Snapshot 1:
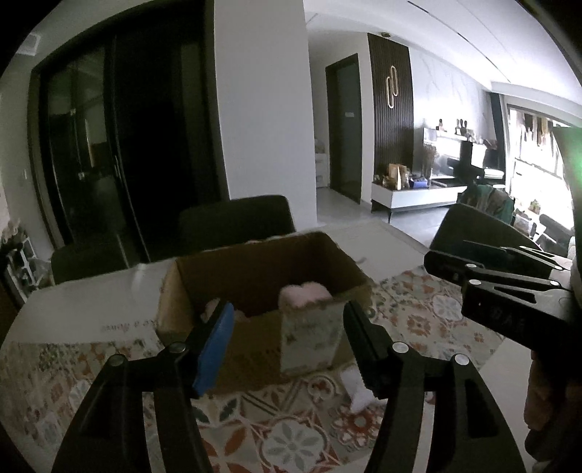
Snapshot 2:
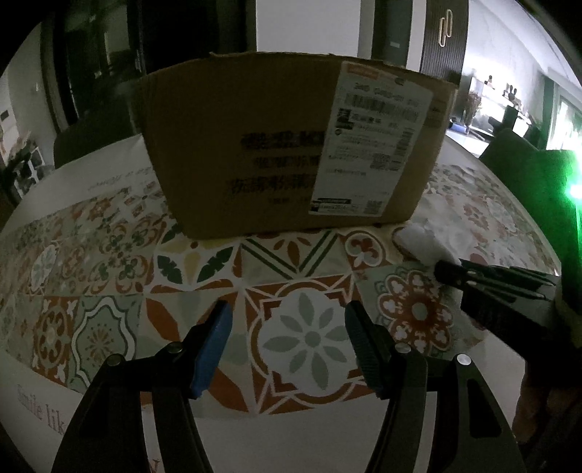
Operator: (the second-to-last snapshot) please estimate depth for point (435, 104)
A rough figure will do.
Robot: Around 218 cm.
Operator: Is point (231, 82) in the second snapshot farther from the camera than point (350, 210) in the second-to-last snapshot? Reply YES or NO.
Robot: NO.
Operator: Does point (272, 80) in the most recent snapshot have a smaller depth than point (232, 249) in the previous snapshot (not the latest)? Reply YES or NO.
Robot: YES.
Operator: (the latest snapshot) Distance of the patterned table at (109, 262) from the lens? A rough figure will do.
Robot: Around 18 cm.
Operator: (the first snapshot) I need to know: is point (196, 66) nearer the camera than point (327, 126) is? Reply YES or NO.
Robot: YES.
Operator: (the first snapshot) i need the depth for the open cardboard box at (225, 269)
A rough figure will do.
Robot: Around 33 cm.
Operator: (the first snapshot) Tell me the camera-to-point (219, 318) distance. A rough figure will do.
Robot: Around 10 cm.
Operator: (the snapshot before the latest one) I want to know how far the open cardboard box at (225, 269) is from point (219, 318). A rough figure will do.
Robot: Around 24 cm.
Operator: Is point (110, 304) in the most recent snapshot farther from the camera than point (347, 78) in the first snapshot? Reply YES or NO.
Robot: NO.
